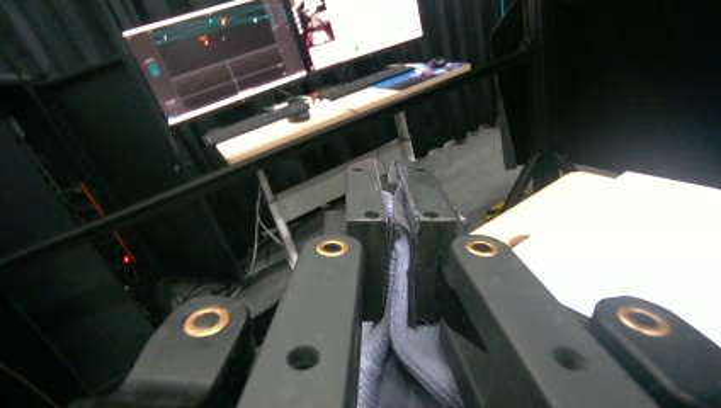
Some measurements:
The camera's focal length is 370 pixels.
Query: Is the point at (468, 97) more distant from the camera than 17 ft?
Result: No
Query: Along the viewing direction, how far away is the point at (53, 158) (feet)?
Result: Approximately 4.9 ft
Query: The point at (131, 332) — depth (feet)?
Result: Approximately 4.3 ft
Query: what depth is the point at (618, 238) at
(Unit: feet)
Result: Approximately 1.7 ft
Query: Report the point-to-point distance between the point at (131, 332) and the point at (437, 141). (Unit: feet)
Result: Approximately 6.8 ft
